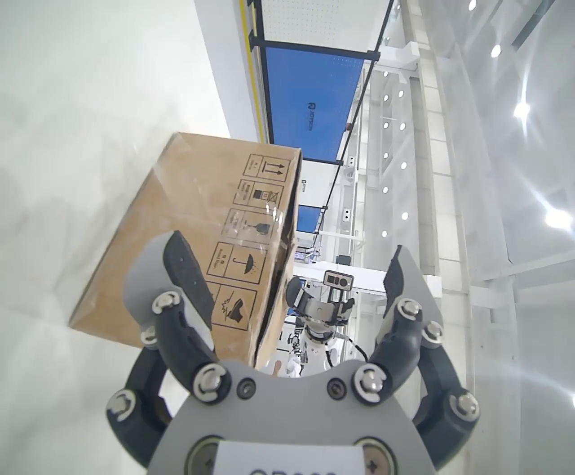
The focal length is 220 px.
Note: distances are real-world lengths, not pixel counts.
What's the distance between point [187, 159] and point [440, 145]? approx. 923.4 cm
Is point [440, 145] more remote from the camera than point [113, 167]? yes
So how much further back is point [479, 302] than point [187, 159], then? approx. 606.0 cm
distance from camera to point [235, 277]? approx. 18.7 cm
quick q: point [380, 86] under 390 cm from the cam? no
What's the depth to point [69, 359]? approx. 17.4 cm
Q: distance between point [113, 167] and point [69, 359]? approx. 17.7 cm
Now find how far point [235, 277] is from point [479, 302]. approx. 863.9 cm
